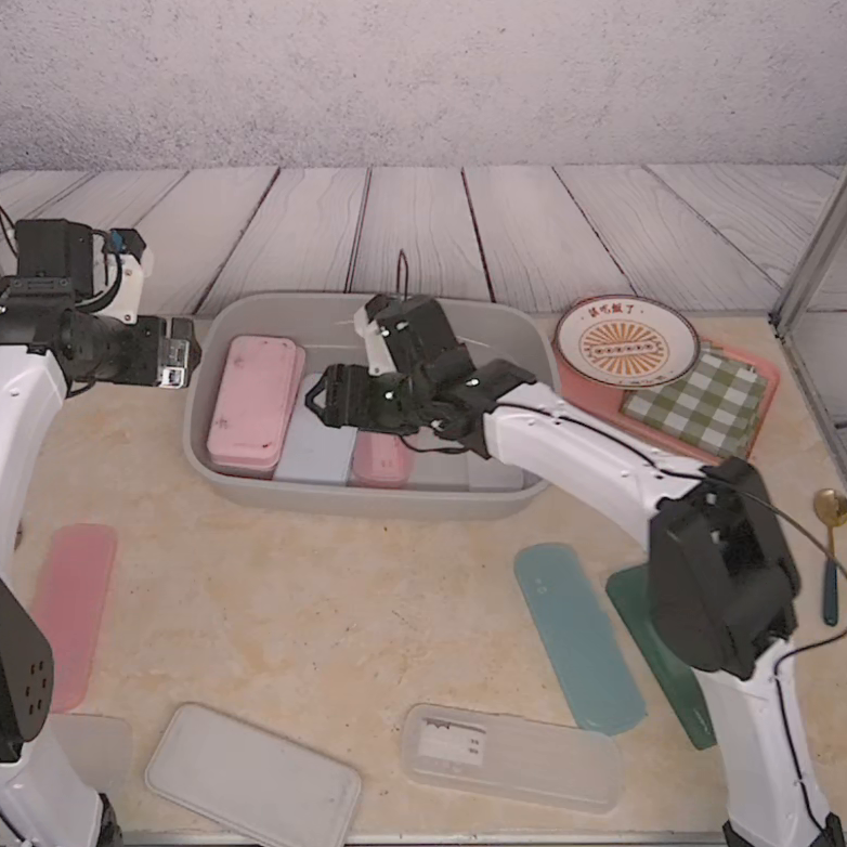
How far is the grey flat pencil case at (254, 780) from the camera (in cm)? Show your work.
Physical size ≈ 20.9 cm
Opposite edges: (156, 739), (352, 821)
Size in the image = √((352 − 156)² + (821 − 739)²) = 212 px
Focal length ≈ 820 px
Distance from the camera = focal length × physical size ÷ size in the image = 820 × 20.9 ÷ 212 = 80.8 cm
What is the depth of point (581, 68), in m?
0.978
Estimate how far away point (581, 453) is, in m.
0.621
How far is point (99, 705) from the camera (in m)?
0.865
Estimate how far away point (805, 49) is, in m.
0.955
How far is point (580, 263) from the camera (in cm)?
120.7
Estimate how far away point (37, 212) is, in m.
1.130
